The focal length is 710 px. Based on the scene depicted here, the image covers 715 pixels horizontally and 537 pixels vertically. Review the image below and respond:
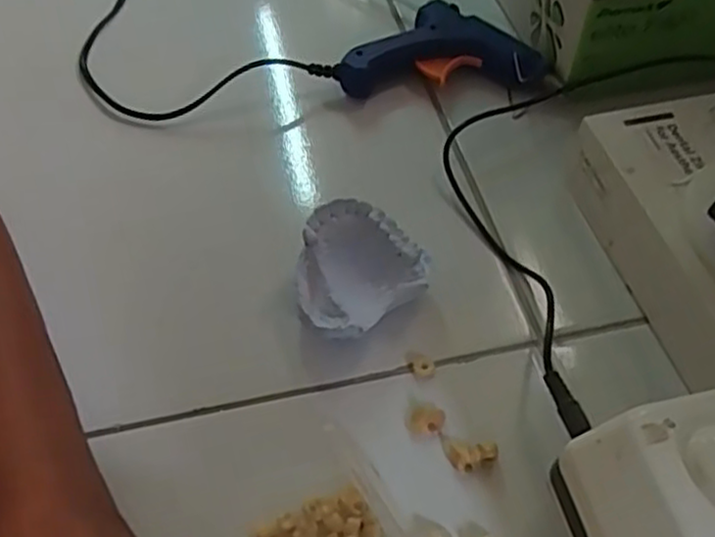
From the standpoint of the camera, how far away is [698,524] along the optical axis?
226 mm

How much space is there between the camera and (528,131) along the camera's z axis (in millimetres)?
435

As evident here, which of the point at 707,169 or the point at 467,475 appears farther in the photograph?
the point at 707,169

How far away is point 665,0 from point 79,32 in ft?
1.273

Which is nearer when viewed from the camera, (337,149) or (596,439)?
(596,439)

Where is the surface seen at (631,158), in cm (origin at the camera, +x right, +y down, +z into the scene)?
(13.8, -5.6, 35.8)

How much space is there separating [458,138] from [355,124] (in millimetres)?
77

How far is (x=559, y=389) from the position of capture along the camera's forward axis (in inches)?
11.81

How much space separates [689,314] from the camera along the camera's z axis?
0.327 metres

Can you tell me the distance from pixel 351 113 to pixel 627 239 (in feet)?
0.634

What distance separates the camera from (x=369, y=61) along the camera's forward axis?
0.449 meters

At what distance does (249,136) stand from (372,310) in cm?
18.5

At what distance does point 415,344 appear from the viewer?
1.133 ft

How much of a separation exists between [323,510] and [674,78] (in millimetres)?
327

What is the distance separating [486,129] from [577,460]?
0.721 ft

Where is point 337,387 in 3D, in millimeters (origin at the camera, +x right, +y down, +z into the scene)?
(-9, 56, 331)

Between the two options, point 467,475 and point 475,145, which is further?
point 475,145

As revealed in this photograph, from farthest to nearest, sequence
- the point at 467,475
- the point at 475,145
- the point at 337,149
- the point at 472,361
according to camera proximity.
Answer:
the point at 337,149 → the point at 475,145 → the point at 472,361 → the point at 467,475

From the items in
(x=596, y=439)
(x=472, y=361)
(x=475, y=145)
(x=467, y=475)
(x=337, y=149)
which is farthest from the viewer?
(x=337, y=149)

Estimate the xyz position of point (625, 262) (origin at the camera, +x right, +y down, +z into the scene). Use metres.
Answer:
(0.137, -0.003, 0.363)

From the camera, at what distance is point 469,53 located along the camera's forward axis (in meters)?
0.458

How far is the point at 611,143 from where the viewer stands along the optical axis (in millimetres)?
366

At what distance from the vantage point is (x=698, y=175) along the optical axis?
0.346 m
